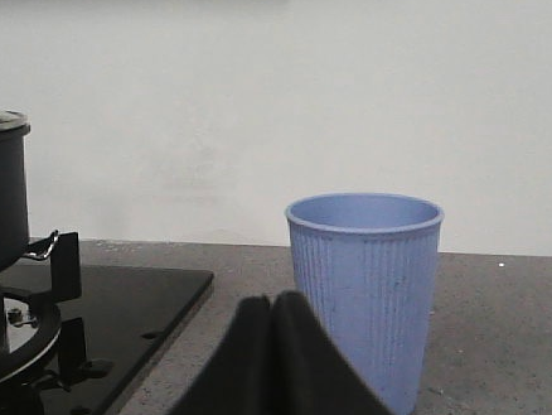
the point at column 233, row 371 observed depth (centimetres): 8
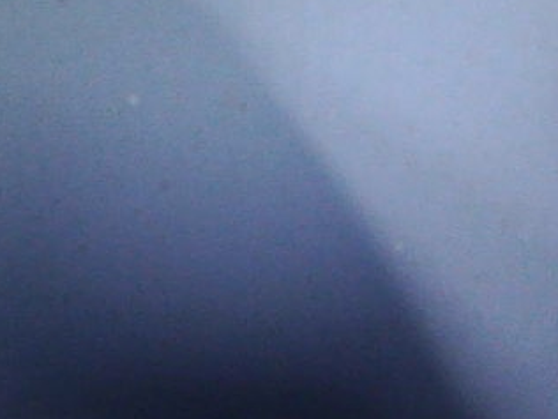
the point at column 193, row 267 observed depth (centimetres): 11
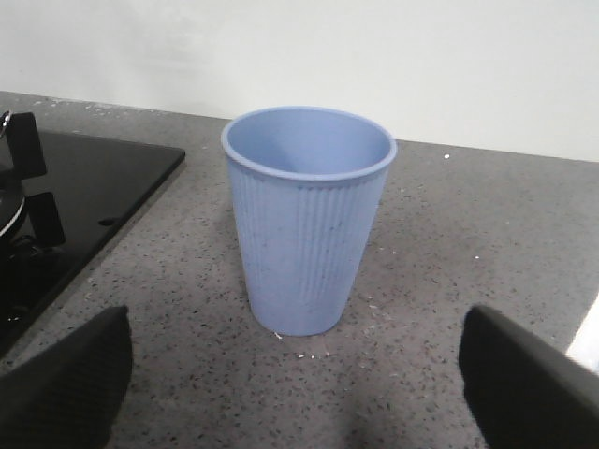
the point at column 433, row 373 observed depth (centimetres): 24
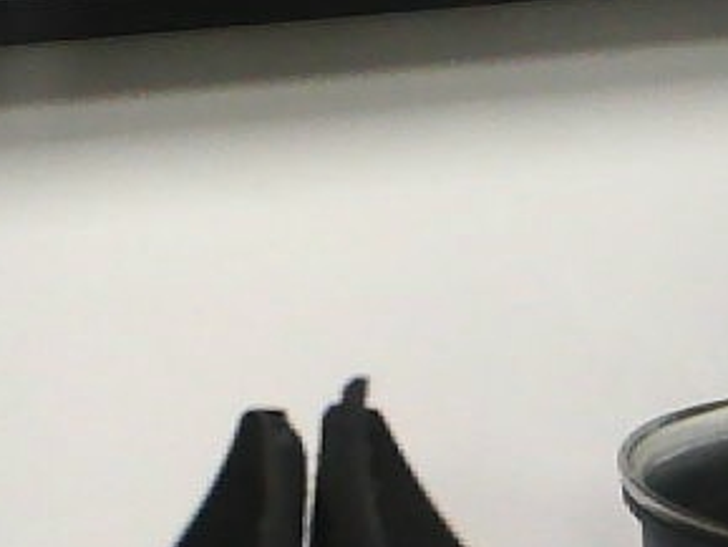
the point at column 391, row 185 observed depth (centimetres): 61
